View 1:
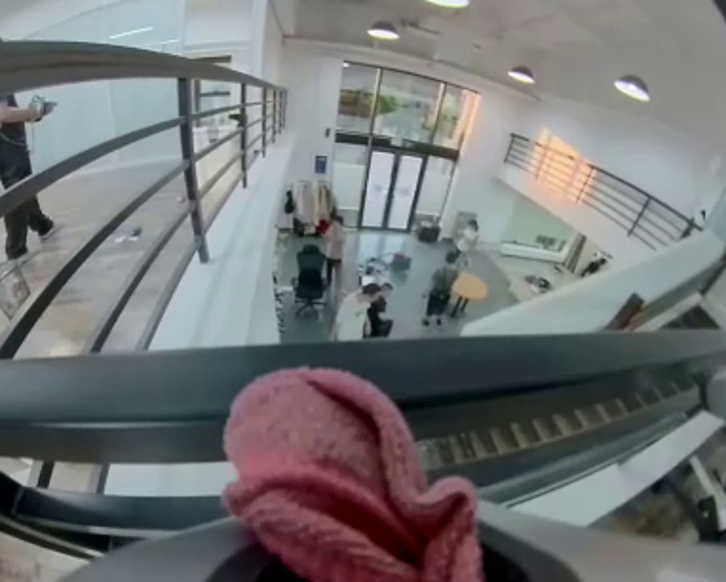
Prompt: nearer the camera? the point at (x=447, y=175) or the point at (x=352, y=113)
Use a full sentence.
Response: Checking the point at (x=447, y=175) against the point at (x=352, y=113), the one with less depth is the point at (x=352, y=113).

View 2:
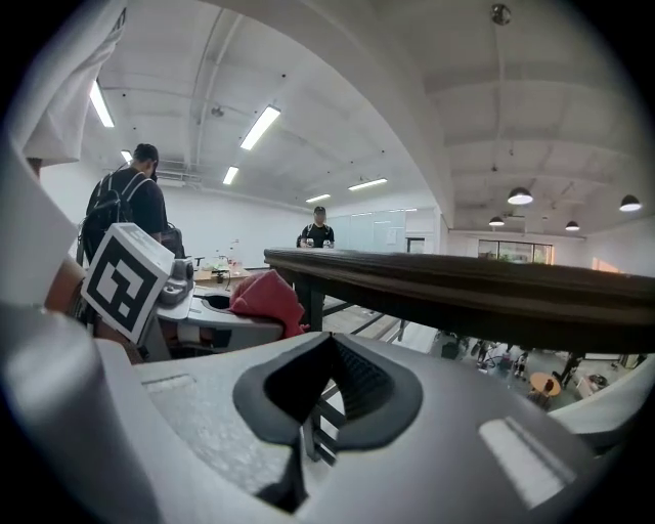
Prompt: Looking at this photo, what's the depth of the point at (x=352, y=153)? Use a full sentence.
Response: The camera sees the point at (x=352, y=153) at a depth of 374 cm.

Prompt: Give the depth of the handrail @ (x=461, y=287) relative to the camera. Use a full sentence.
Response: Along the camera's viewing axis, the handrail @ (x=461, y=287) is 13 cm out.

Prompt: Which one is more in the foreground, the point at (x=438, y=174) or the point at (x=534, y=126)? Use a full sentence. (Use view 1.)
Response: For the point at (x=438, y=174) versus the point at (x=534, y=126), closer to the camera is the point at (x=534, y=126).

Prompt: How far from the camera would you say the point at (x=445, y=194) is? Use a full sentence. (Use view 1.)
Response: Relative to the camera, the point at (x=445, y=194) sits at a depth of 852 cm.

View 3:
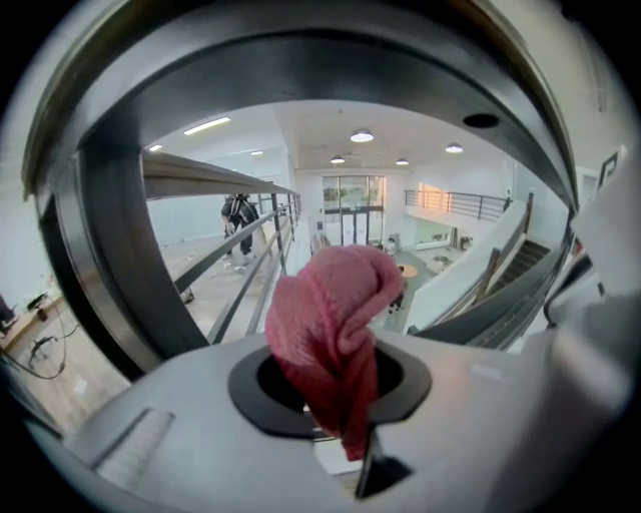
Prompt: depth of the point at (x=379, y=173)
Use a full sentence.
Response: The camera is separated from the point at (x=379, y=173) by 735 cm.

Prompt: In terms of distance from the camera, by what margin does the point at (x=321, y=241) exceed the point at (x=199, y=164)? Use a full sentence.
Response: The distance from the camera to the point at (x=321, y=241) minus the distance to the point at (x=199, y=164) comes out to 750 cm.

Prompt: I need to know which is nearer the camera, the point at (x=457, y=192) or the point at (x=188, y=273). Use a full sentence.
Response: The point at (x=457, y=192) and the point at (x=188, y=273) differ in depth, and the closer of them is the point at (x=188, y=273).

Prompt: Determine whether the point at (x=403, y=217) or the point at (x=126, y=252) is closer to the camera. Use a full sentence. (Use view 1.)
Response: Weighing the point at (x=403, y=217) against the point at (x=126, y=252) for camera distance, the nearer is the point at (x=126, y=252).

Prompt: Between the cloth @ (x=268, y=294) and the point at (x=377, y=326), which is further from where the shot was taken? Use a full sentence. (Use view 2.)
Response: Of the point at (x=377, y=326) and the cloth @ (x=268, y=294), the camera is farther from the point at (x=377, y=326).

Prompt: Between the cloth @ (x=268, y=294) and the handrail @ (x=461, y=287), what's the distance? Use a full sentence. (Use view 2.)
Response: The segment joining the cloth @ (x=268, y=294) and the handrail @ (x=461, y=287) has a length of 21 cm.

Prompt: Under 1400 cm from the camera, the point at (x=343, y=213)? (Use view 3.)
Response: Yep.

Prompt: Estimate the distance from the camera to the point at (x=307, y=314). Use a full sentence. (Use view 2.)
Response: From the lens, the point at (x=307, y=314) is about 31 cm away.

